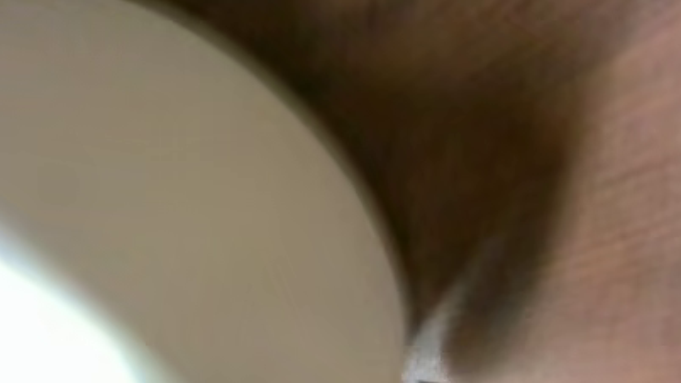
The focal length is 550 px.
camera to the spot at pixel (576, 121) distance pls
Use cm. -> Estimated at 6 centimetres.
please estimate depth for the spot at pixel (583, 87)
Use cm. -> Its depth is about 6 centimetres.
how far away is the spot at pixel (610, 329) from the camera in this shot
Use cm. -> Approximately 8 centimetres.
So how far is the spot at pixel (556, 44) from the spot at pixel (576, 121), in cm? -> Just about 1 centimetre.
